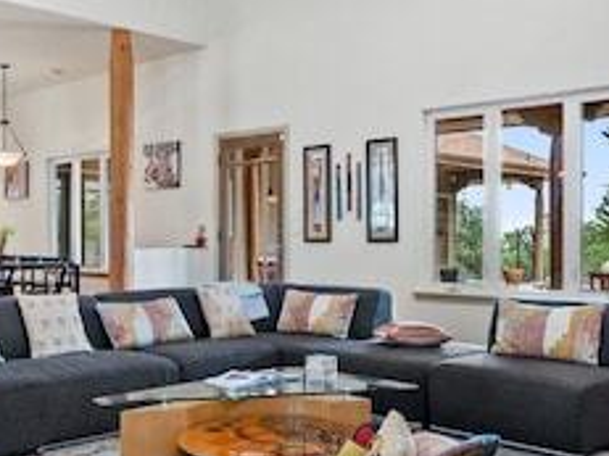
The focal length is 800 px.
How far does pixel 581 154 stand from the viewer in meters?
6.42

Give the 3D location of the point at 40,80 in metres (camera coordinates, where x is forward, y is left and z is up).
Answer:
(10.20, 3.46, 1.92)

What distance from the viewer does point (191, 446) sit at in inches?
135

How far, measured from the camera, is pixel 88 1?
24.4 ft

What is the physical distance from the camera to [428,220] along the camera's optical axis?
7233mm

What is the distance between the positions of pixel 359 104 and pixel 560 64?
189 centimetres

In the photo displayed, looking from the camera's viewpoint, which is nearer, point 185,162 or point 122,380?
point 122,380

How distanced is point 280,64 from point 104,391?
474 cm

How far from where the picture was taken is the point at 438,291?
709 centimetres

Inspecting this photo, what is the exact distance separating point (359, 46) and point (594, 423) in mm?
4465

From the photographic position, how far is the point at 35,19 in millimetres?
7335

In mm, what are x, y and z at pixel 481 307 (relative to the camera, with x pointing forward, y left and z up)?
(6844, -1447, -663)

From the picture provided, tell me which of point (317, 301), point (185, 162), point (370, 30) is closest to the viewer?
point (317, 301)

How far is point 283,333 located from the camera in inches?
230

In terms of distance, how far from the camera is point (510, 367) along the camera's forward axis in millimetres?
4521

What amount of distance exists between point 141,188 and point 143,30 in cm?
216

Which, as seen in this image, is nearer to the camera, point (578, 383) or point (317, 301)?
point (578, 383)

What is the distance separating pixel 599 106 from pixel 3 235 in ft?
19.3

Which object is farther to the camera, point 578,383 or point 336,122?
point 336,122

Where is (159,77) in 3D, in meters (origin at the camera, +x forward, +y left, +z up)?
(9.25, 1.71, 1.75)

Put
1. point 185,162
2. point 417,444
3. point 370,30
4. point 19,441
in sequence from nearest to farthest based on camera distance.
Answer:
point 417,444 < point 19,441 < point 370,30 < point 185,162

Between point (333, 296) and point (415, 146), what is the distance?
2056 millimetres

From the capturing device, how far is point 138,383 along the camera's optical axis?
4.48m
